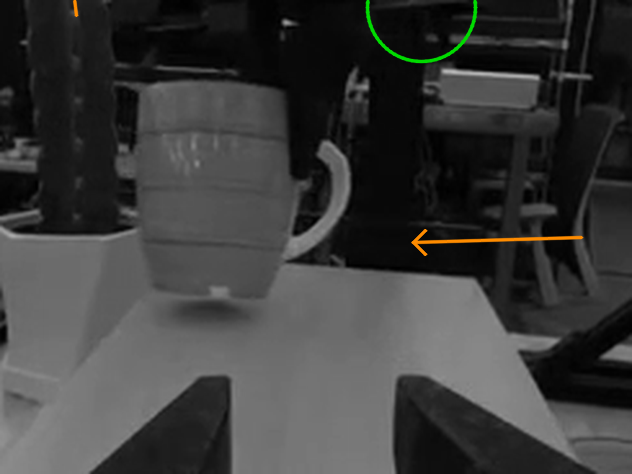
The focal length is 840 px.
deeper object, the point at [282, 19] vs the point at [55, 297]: the point at [55, 297]
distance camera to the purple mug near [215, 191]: 0.403 metres
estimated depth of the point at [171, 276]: 0.419 metres
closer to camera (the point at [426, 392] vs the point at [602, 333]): the point at [426, 392]
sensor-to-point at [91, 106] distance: 0.675 metres
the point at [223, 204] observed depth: 0.405 metres
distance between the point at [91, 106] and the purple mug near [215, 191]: 0.314 metres
